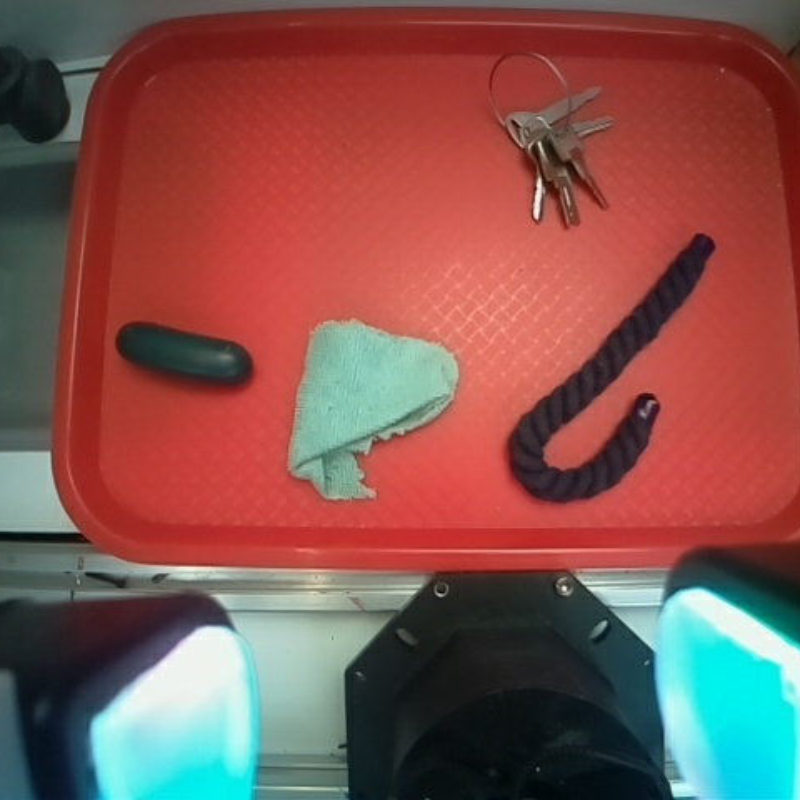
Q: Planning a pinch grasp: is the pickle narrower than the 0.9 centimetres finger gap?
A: no
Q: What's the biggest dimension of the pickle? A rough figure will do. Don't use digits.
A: seven centimetres
